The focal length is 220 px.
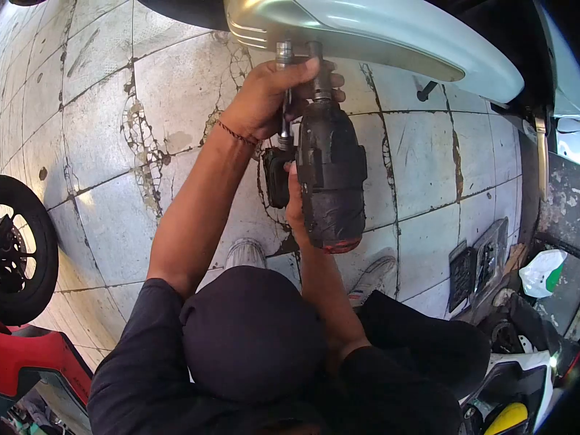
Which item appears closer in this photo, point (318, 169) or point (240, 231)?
point (318, 169)

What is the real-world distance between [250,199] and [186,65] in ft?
1.230

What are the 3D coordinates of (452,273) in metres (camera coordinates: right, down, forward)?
(0.639, 0.214, 0.680)

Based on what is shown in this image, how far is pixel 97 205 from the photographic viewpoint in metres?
0.446

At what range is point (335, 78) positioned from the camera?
208 mm

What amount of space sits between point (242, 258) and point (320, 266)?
9.14 inches

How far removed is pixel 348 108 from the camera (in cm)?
48.8

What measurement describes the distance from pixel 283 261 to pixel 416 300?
1.743 feet

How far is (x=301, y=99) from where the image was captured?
25.0 cm

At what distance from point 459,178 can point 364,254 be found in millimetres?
451

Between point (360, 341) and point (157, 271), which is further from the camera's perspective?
point (360, 341)

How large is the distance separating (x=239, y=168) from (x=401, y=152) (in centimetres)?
47.2

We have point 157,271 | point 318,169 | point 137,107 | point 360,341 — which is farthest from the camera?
point 137,107

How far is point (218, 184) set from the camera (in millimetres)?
261

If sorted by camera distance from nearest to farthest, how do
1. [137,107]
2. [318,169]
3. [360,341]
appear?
[318,169] < [360,341] < [137,107]

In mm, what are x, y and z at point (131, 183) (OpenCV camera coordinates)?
(-395, -85, 453)

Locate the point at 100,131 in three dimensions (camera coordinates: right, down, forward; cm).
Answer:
(-49.6, -23.1, 39.8)

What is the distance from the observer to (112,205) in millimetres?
456

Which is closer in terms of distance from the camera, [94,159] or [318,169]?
[318,169]

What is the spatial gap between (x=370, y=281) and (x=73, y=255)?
3.029ft

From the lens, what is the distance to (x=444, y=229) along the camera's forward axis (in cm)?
62.9

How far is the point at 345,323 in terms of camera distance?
31.6 centimetres

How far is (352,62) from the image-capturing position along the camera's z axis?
462 millimetres
